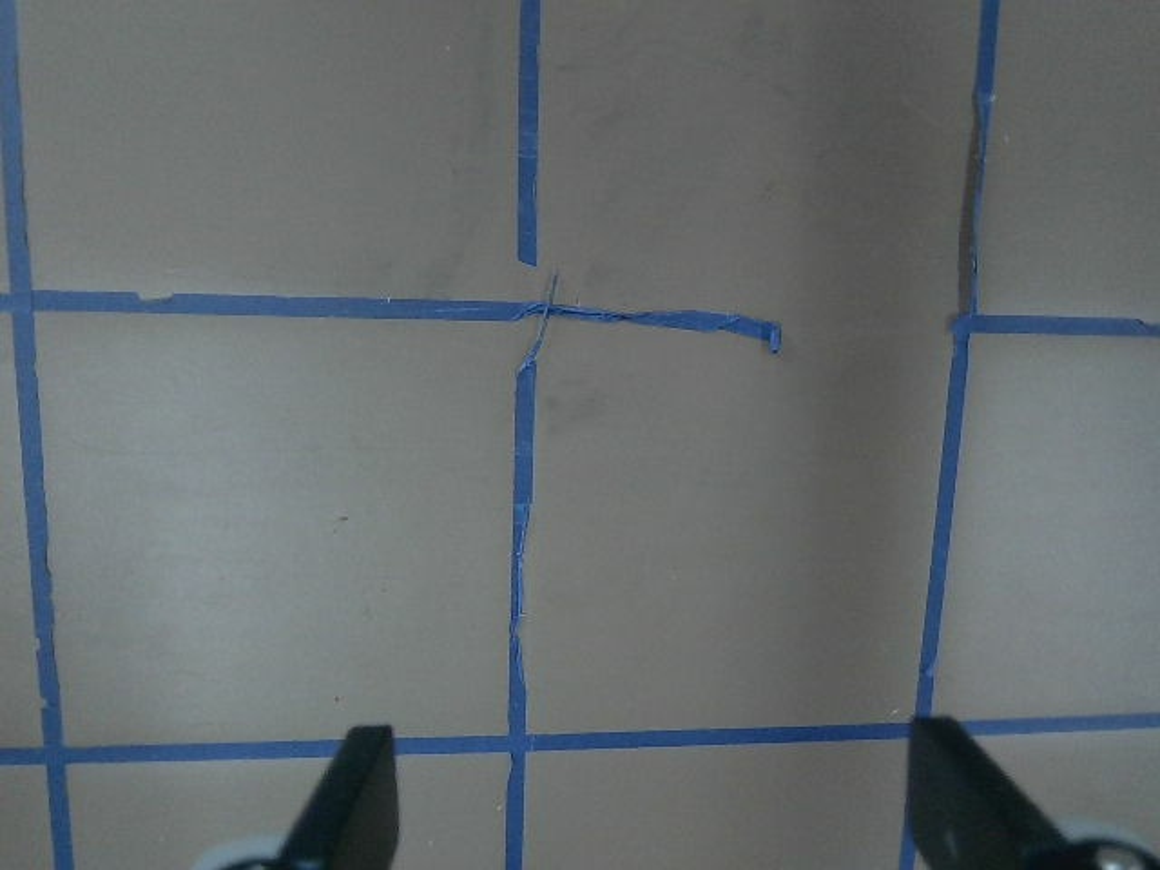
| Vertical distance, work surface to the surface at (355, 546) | 0 millimeters |
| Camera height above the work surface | 437 millimeters |
